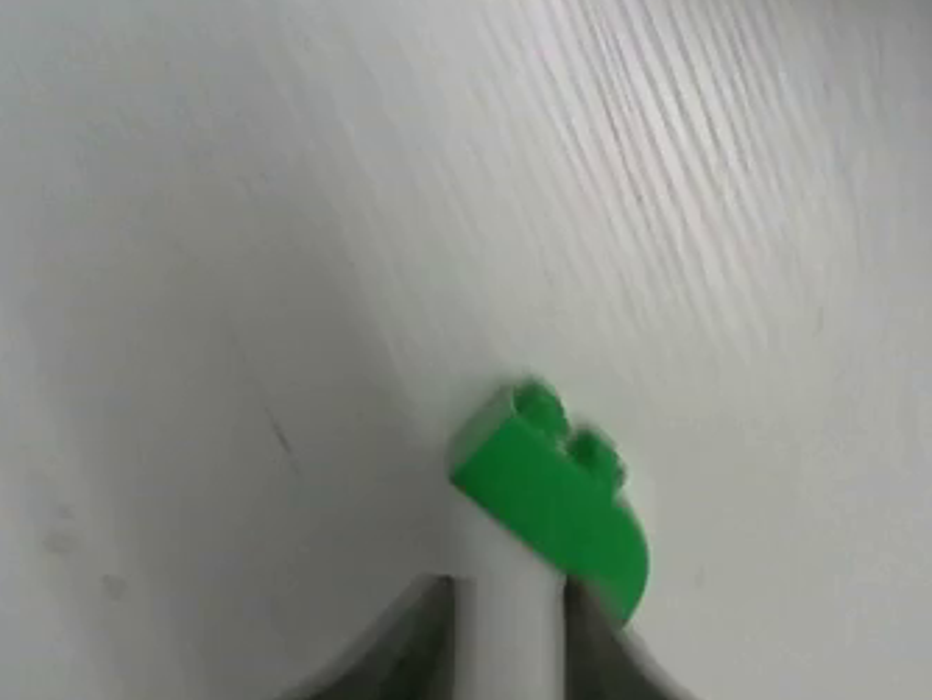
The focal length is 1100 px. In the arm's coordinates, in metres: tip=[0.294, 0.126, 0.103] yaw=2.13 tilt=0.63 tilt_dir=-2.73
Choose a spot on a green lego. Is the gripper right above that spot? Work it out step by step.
Green lego: pixel (545, 478)
Spot straight below the gripper: (492, 486)
Gap right in the picture ~ 0.010 m
Gap up in the picture ~ 0.002 m
Picture right, in the arm's axes = (cos(yaw), sin(yaw)) = (cos(2.13), sin(2.13)) = (-0.531, 0.848)
Picture up, in the arm's axes = (-sin(yaw), cos(yaw)) = (-0.848, -0.531)
Move = gap right * picture right + gap up * picture up = 0.010 * (-0.531, 0.848) + 0.002 * (-0.848, -0.531) = (-0.007, 0.007) m
Target = tip + move = (0.294, 0.126) + (-0.007, 0.007) = (0.287, 0.133) m
Length of the move = sqrt((-0.007)**2 + 0.007**2) = 0.010 m
Lined up (within 0.02 m)? 0.010 < 0.02, so yes
